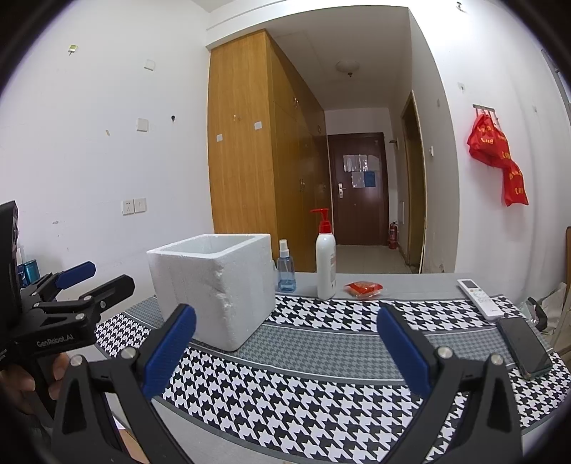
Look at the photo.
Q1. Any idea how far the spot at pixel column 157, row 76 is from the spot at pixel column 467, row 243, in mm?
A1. About 2386 mm, straight-line.

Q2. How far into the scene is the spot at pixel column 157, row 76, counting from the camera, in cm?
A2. About 100.8 cm.

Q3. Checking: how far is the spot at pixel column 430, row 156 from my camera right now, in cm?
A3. Estimated at 146.8 cm.

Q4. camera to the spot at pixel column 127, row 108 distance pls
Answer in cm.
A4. Looks like 87.9 cm.

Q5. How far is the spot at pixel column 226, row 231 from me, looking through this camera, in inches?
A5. Close to 69.8 in.

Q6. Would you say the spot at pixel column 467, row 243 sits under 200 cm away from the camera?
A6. Yes.

